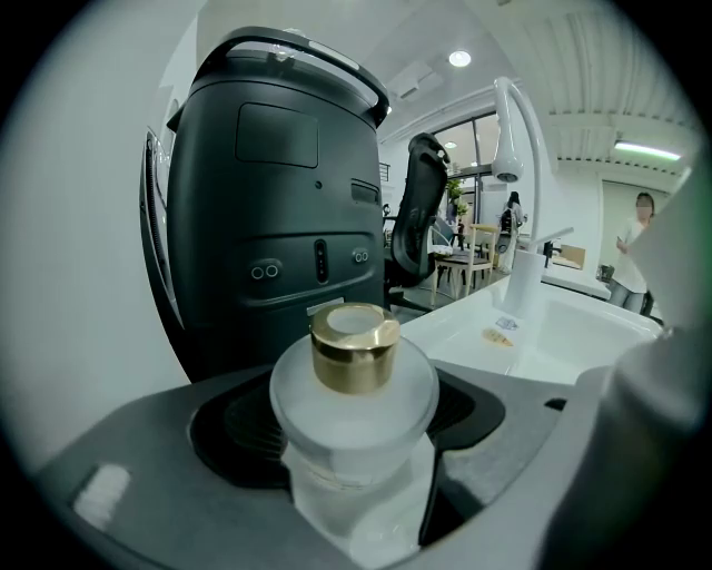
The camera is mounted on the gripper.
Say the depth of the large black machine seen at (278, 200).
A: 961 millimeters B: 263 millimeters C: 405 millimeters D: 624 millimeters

B

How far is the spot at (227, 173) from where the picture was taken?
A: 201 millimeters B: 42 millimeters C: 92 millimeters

A

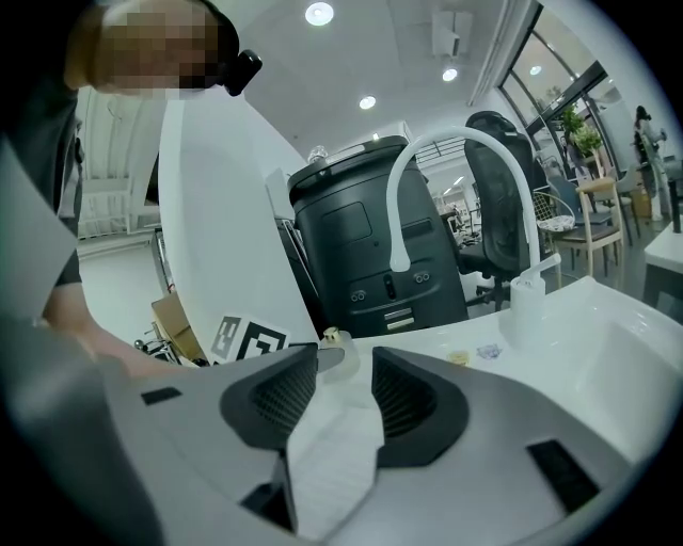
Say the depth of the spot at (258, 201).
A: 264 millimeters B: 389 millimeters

B

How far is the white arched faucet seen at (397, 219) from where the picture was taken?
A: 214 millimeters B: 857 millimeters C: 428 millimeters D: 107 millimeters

A

